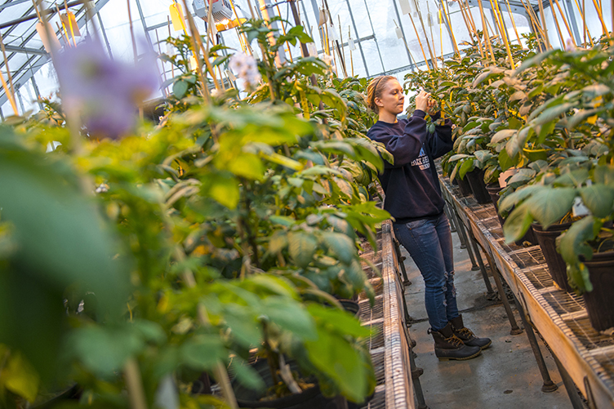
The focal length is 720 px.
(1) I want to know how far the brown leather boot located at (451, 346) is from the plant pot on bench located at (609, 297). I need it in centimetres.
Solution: 188.5cm.
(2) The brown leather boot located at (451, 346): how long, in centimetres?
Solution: 28.0cm.
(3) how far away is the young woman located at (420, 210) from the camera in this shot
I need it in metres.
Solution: 3.725m.
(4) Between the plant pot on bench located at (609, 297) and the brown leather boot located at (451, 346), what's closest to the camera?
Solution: The plant pot on bench.
